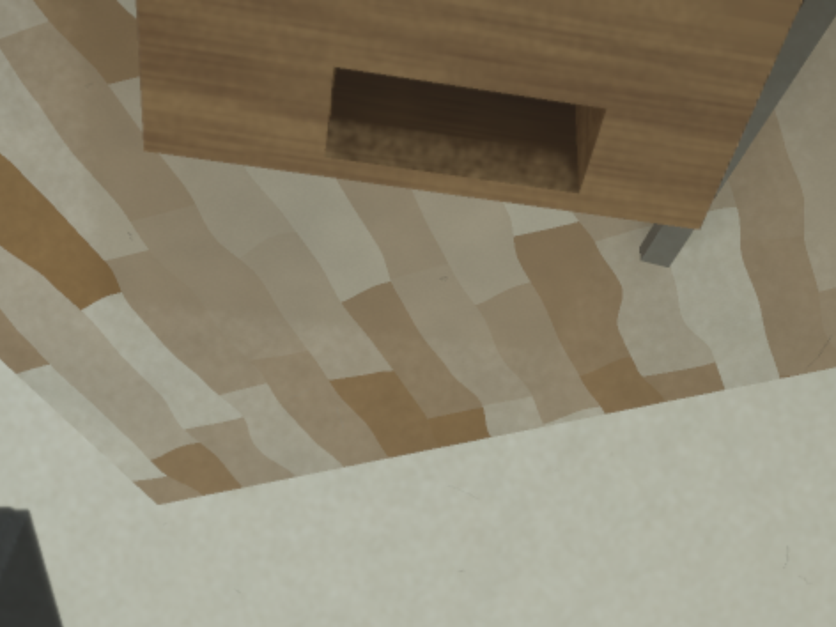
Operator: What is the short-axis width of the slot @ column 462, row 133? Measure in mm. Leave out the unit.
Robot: 22
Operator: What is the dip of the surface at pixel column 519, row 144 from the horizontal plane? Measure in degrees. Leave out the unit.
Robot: 90
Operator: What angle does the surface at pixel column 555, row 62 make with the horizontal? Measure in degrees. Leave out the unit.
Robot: 0
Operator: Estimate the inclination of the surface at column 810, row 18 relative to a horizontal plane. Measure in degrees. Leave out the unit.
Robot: 0
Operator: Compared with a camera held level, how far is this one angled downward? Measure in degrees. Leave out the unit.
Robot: 41
